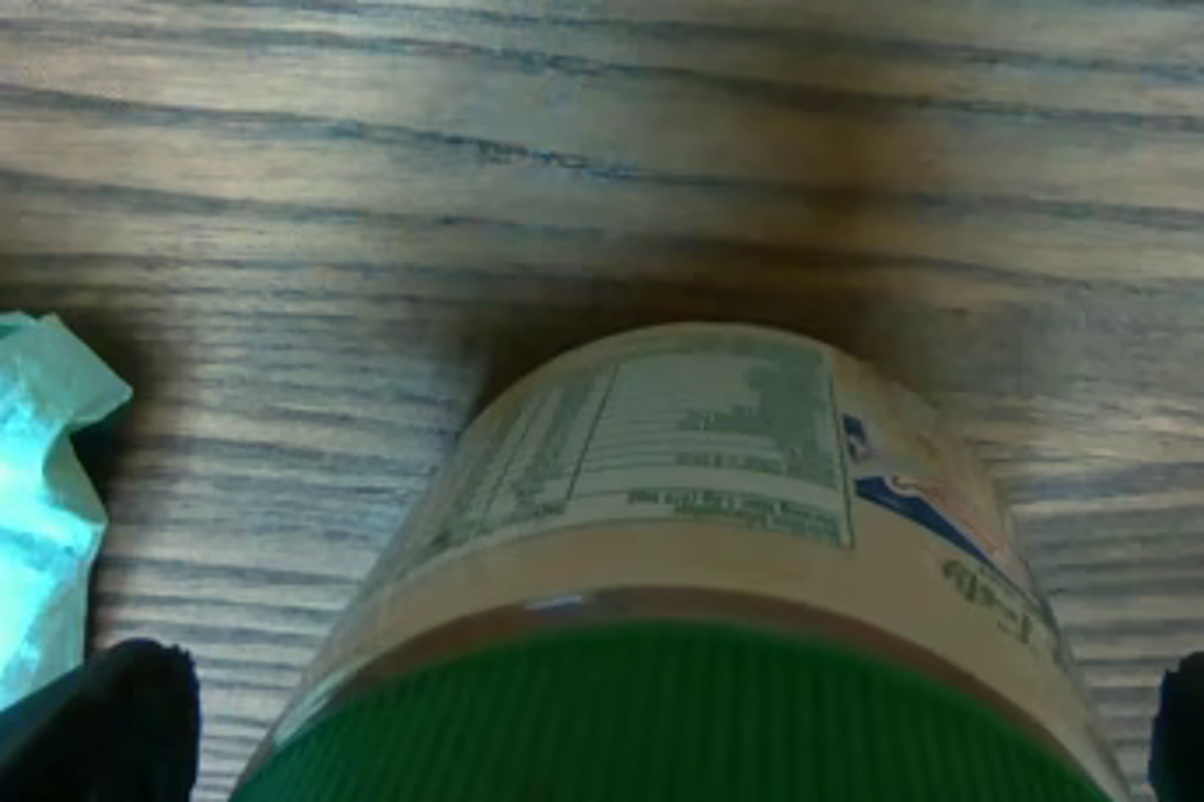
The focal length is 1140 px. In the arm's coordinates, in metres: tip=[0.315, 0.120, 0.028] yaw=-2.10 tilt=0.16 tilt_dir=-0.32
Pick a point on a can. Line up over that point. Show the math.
Can: at (687, 695)
Where the gripper would land: (694, 512)
Gap right in the image: about 0.002 m
Gap up in the image: about 0.019 m (measured parallel to the ground, though from here the point appears below the landing spot)
Image right, in the arm's axes = (cos(yaw), sin(yaw)) = (cos(-2.10), sin(-2.10)) = (-0.505, -0.863)
Image up, in the arm's axes = (-sin(yaw), cos(yaw)) = (0.863, -0.505)
Move = gap right * image right + gap up * image up = 0.002 * (-0.505, -0.863) + 0.019 * (0.863, -0.505) = (0.015, -0.011) m
Target = tip + move = (0.315, 0.120) + (0.015, -0.011) = (0.330, 0.109) m
Distance to move = sqrt(0.015^2 + (-0.011)^2) = 0.019 m
Lined up to begin with (within 0.02 m)? 0.019 < 0.02, so yes
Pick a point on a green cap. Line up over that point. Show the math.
Green cap: at (705, 772)
Where the gripper would land: (694, 512)
Gap right in the image: about 0.003 m
Gap up in the image: about 0.017 m (measured parallel to the ground, though from here the point appears below the landing spot)
Image right, in the arm's axes = (cos(yaw), sin(yaw)) = (cos(-2.10), sin(-2.10)) = (-0.505, -0.863)
Image up, in the arm's axes = (-sin(yaw), cos(yaw)) = (0.863, -0.505)
Move = gap right * image right + gap up * image up = 0.003 * (-0.505, -0.863) + 0.017 * (0.863, -0.505) = (0.013, -0.011) m
Target = tip + move = (0.315, 0.120) + (0.013, -0.011) = (0.328, 0.109) m
Distance to move = sqrt(0.013^2 + (-0.011)^2) = 0.017 m
Lined up to begin with (within 0.02 m)? 0.017 < 0.02, so yes
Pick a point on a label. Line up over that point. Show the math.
Label: at (705, 457)
Where the gripper would land: (694, 512)
Gap right in the image: about 0.002 m
Gap up in the image: about 0.022 m
Image right, in the arm's axes = (cos(yaw), sin(yaw)) = (cos(-2.10), sin(-2.10)) = (-0.505, -0.863)
Image up, in the arm's axes = (-sin(yaw), cos(yaw)) = (0.863, -0.505)
Move = gap right * image right + gap up * image up = 0.002 * (-0.505, -0.863) + 0.022 * (0.863, -0.505) = (0.018, -0.013) m
Target = tip + move = (0.315, 0.120) + (0.018, -0.013) = (0.333, 0.107) m
Distance to move = sqrt(0.018^2 + (-0.013)^2) = 0.022 m
Lined up to begin with (within 0.02 m)? 0.022 >= 0.02, so no
